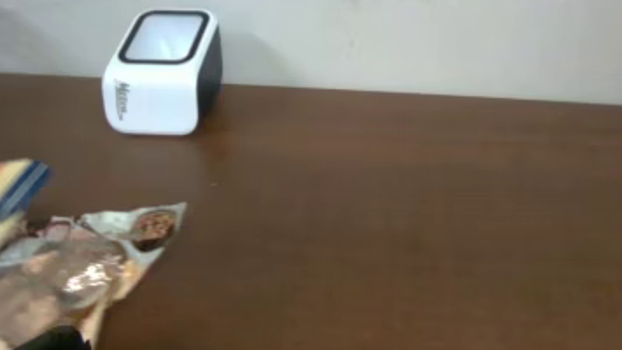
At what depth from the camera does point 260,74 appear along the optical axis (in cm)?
65.3

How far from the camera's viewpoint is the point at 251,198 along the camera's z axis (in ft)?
1.49

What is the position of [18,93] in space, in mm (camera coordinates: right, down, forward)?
(-325, -92, 659)

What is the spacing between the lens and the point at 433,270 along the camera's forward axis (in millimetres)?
371

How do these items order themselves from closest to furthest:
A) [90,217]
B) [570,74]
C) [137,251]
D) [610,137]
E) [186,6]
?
[137,251]
[90,217]
[610,137]
[570,74]
[186,6]

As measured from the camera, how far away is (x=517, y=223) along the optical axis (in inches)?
16.15

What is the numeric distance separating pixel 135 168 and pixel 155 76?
0.09m

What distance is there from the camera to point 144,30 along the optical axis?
575mm

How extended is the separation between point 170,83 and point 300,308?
0.27m

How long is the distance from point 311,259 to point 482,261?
115mm

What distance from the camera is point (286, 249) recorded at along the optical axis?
39.8cm

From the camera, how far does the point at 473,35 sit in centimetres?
57.8

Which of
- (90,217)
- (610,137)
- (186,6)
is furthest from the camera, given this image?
(186,6)

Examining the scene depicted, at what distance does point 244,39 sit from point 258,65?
0.109ft

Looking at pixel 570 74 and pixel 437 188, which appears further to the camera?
pixel 570 74

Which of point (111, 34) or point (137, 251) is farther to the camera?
point (111, 34)

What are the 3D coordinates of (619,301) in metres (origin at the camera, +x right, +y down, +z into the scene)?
(0.189, 0.078, 0.336)

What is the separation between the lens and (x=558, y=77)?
0.58m

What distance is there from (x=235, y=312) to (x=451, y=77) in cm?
37.7

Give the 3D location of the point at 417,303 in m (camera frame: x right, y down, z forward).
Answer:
(0.066, 0.078, 0.345)

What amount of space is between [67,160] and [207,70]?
5.91 inches

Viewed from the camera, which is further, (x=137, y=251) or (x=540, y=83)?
(x=540, y=83)

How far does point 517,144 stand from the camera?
511 millimetres
